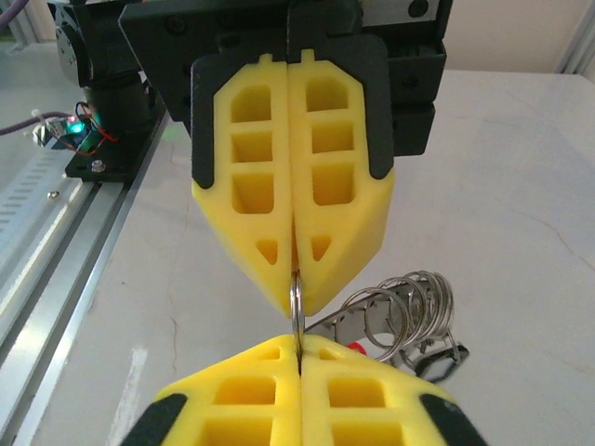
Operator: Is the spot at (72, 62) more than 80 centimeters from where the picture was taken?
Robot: no
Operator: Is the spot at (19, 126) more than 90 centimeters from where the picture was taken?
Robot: no
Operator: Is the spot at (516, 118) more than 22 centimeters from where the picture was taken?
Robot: yes
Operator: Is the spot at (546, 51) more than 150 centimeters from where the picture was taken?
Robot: no
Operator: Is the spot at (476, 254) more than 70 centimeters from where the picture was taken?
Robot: no
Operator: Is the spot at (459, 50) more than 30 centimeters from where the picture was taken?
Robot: yes
